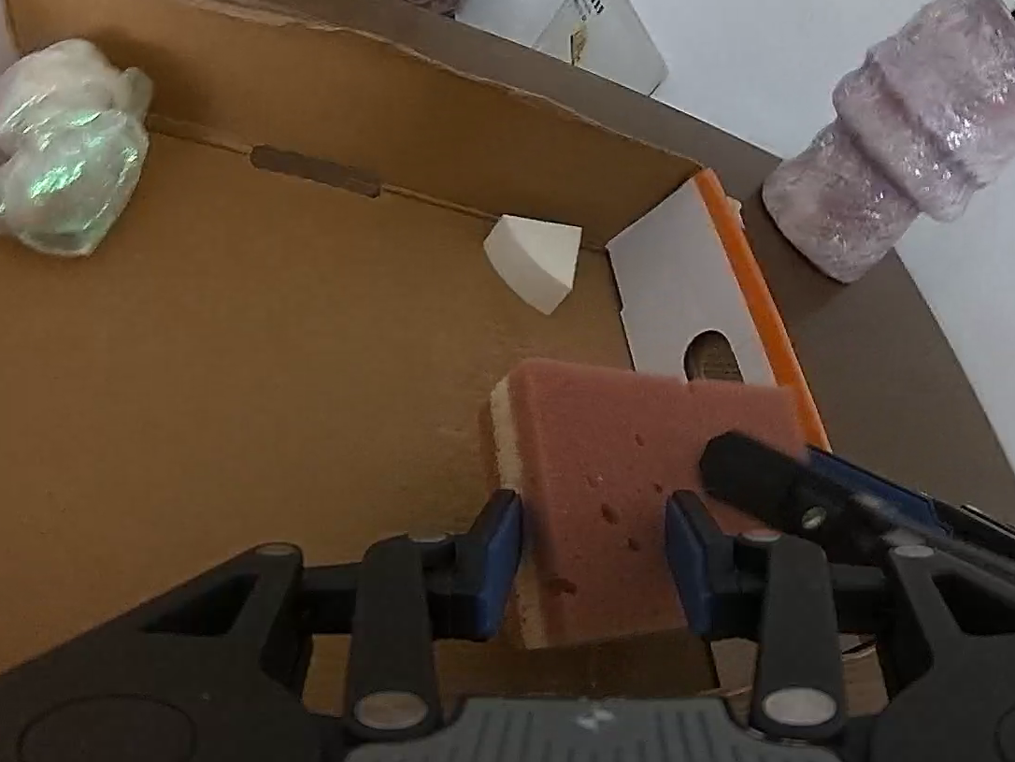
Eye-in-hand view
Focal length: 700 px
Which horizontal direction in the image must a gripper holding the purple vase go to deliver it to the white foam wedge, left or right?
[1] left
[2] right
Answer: 1
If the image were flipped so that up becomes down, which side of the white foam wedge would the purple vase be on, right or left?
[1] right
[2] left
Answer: 1
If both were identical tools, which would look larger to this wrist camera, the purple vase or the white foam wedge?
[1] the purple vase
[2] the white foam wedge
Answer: 2
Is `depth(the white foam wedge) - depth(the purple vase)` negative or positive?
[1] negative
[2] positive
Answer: 1
